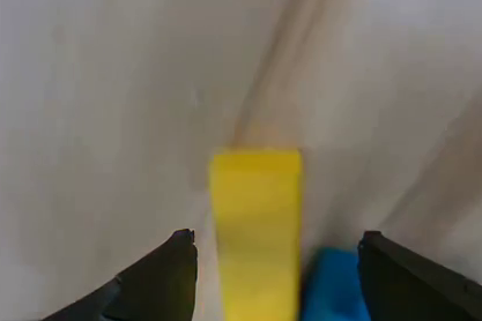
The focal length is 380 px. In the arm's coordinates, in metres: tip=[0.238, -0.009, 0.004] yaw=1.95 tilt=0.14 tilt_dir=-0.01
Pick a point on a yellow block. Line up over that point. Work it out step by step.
Yellow block: at (256, 176)
Going straight down, the gripper lands at: (279, 244)
Offset right in the image: about -0.007 m
Offset up in the image: about 0.022 m
Image right, in the arm's axes = (cos(yaw), sin(yaw)) = (cos(1.95), sin(1.95)) = (-0.370, 0.929)
Image up, in the arm's axes = (-sin(yaw), cos(yaw)) = (-0.929, -0.370)
Move = offset right * image right + offset up * image up = -0.007 * (-0.370, 0.929) + 0.022 * (-0.929, -0.370) = (-0.018, -0.015) m
Goal = tip + move = (0.238, -0.009) + (-0.018, -0.015) = (0.220, -0.024) m
Distance to move = sqrt((-0.018)^2 + (-0.015)^2) = 0.023 m
Lined up to begin with (within 0.02 m)? 0.023 >= 0.02, so no
